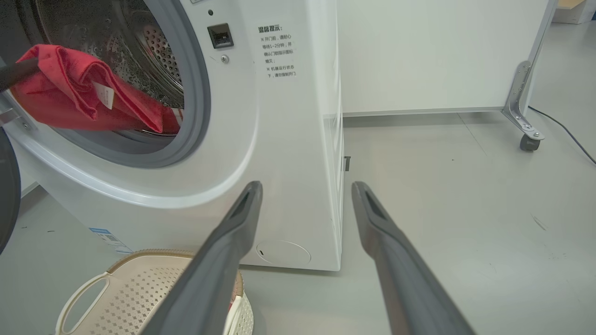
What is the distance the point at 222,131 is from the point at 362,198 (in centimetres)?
23.3

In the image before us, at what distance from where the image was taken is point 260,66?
210 mm

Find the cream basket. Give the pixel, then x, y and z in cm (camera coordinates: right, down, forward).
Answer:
(154, 289), at (-28.0, 24.8, 44.8)

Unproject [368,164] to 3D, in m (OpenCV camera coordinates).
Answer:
(0.234, -0.002, 0.727)

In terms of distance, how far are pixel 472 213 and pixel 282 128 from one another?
542 mm

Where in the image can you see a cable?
[581, 147]

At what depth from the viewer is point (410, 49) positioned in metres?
0.68

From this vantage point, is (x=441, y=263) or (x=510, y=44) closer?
(x=441, y=263)

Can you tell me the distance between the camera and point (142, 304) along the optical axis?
436mm

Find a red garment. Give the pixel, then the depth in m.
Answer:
(65, 93), 0.215 m

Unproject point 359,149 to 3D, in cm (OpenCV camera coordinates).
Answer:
(22.5, -5.4, 79.8)

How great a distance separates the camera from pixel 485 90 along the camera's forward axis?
0.71 meters

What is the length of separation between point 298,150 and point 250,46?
0.12m

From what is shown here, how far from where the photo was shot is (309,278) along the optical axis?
46.3 centimetres

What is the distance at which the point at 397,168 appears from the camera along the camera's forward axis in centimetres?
69.3

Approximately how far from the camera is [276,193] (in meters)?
0.32

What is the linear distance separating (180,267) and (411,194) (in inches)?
22.23

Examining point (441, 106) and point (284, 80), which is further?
point (441, 106)

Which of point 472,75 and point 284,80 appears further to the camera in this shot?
point 472,75

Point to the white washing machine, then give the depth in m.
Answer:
(280,139), 0.260 m

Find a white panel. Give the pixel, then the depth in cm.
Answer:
(443,56), 67.4 cm

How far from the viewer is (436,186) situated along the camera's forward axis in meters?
0.61

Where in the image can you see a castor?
[530, 139]
